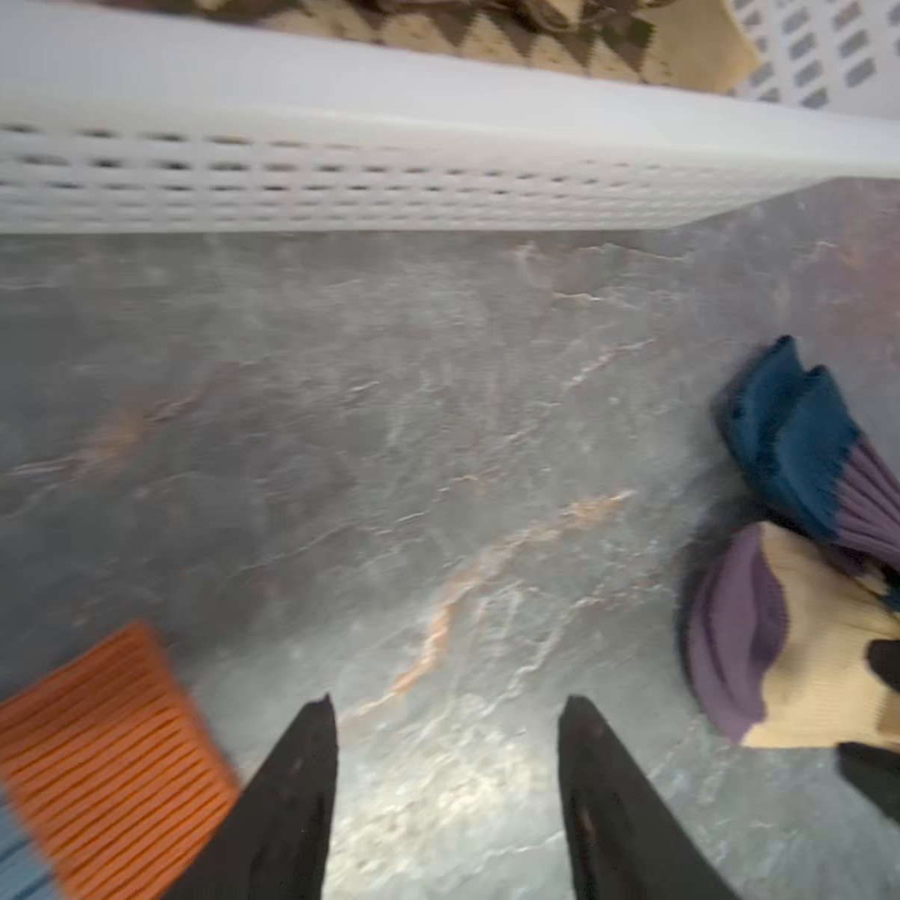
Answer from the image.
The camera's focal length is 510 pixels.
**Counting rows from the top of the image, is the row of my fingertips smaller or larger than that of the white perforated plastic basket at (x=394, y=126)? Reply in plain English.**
The row number is larger for the fingertips.

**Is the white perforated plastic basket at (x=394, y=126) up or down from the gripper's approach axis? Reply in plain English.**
It's up in the gripper's frame.

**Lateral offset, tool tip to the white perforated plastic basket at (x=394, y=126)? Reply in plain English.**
6 millimetres left.

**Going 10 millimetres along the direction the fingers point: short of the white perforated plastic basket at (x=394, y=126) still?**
yes

